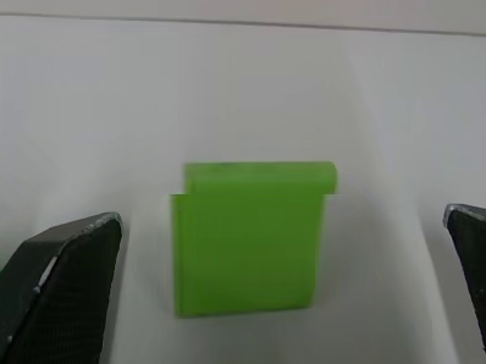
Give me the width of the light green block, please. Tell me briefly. roughly 0.032m
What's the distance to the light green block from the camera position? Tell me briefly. About 0.099m.
